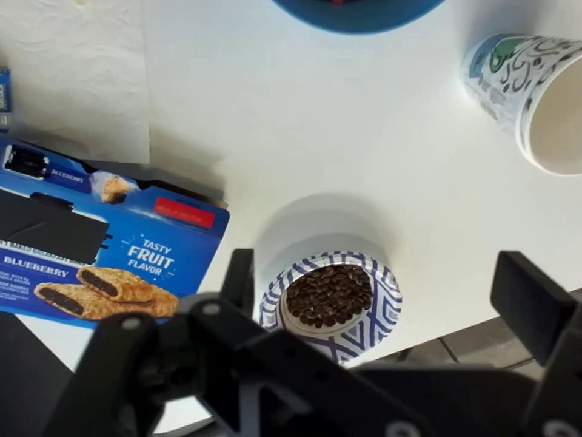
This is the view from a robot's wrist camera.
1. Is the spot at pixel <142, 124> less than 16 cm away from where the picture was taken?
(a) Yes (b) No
(b) No
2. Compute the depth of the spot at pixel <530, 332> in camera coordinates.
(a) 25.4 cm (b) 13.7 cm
(b) 13.7 cm
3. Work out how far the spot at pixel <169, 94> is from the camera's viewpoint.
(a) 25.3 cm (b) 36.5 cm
(b) 36.5 cm
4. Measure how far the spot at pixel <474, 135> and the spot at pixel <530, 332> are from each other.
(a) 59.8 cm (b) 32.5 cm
(b) 32.5 cm
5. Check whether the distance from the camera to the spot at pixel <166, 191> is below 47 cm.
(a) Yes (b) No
(a) Yes
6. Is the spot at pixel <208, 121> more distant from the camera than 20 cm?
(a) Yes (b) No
(a) Yes
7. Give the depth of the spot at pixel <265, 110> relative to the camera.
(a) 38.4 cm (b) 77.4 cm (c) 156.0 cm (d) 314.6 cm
(a) 38.4 cm
